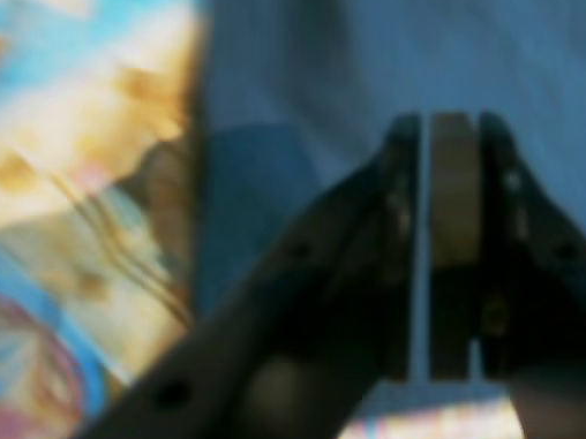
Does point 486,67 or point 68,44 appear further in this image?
point 486,67

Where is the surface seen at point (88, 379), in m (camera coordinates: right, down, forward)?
(-0.049, 0.040, 0.175)

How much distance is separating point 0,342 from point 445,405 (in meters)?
0.132

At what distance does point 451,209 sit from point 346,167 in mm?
86

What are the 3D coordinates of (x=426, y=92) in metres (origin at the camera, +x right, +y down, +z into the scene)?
(0.039, -0.037, 0.180)

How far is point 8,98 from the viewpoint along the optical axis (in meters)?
0.154

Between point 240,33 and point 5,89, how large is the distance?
0.052 metres

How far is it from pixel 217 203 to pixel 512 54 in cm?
9.9

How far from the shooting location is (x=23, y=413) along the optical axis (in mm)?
173

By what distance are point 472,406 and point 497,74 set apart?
116 mm

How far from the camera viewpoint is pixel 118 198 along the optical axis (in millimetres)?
166

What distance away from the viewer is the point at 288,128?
17.2 cm

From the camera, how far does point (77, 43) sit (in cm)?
15.5

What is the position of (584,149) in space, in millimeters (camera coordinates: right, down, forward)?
(101, -25, 203)

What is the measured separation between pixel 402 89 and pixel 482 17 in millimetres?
34

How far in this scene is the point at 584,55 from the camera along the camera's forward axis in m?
0.193

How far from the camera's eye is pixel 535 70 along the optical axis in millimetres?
189

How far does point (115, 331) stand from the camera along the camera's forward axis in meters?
0.174

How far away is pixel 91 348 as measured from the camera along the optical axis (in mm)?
174
